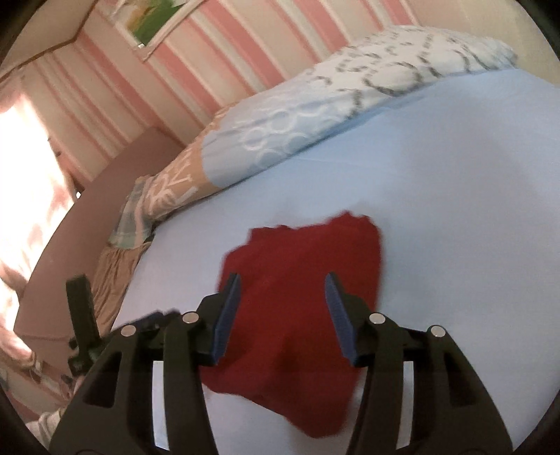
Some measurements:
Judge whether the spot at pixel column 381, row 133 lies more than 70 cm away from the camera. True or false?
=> False.
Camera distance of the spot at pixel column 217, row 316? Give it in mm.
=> 80 mm.
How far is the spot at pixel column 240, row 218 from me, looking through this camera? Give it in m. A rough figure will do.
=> 0.57 m.
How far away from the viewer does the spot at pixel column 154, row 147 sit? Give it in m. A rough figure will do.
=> 1.54 m.
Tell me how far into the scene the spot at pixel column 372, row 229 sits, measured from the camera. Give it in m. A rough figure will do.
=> 0.28 m.
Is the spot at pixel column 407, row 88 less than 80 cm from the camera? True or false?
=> True.
